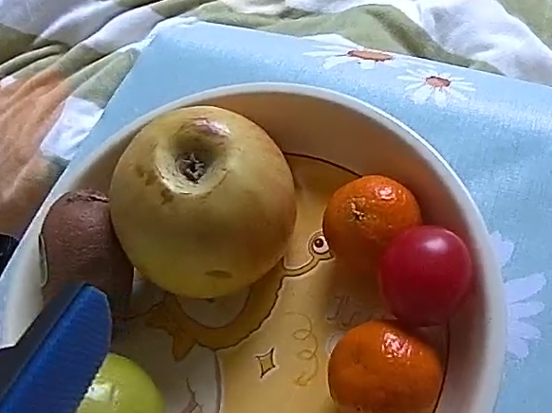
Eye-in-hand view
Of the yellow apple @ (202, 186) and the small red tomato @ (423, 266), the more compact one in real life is the small red tomato.
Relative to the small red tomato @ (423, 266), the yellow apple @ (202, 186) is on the left in the image.
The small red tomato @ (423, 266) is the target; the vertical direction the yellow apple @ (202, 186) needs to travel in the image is down.
